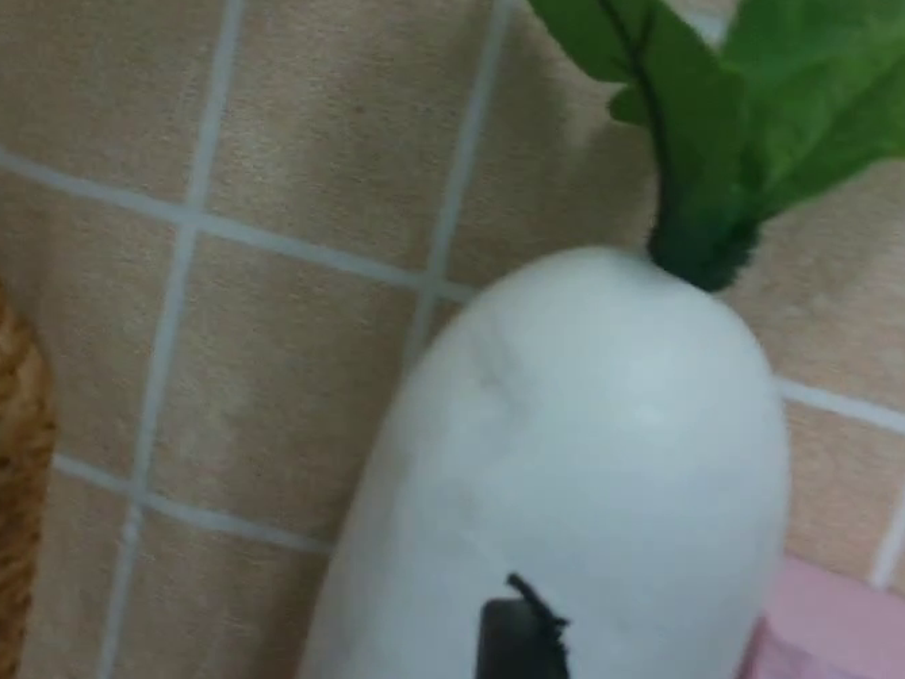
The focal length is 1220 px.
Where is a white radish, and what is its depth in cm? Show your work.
Pixel: (566, 488)
Edge pixels: (348, 513), (740, 658)
Span in pixels = √((740 − 348)² + (658 − 513)²) = 418 px
Real span ≈ 5.2 cm
Distance from the camera = focal length × real span ÷ span in pixels = 1220 × 5.2 ÷ 418 = 15.2 cm
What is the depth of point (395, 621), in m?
0.151
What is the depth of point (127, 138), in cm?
19.3
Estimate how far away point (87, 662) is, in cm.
21.4
